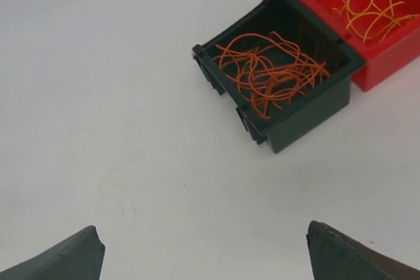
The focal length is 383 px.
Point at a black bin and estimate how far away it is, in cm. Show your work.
Pixel: (305, 116)
Edges: (234, 101), (332, 32)
Size in pixels = √((332 - 234)² + (101 - 32)²) = 120 px
Real size ≈ 11.8 cm
Distance = focal length × real size / size in pixels = 383 × 11.8 / 120 = 37.7 cm
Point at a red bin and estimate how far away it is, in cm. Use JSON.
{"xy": [392, 48], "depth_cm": 36.9}
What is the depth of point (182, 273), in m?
0.42
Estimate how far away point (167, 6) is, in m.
0.56
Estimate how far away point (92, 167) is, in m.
0.50
